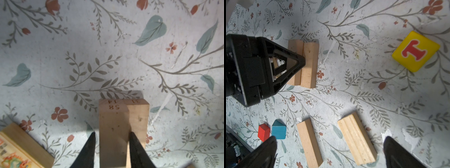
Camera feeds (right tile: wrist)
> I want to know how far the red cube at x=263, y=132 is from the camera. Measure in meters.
It's roughly 0.268 m from the lens.
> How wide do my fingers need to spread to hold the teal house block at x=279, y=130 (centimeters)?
roughly 3.1 cm
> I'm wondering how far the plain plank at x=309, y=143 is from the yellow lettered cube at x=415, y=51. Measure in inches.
About 7.8 in apart.
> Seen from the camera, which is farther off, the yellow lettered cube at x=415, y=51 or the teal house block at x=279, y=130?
The teal house block, I'd say.
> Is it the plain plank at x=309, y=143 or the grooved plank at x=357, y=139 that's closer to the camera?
That would be the grooved plank.
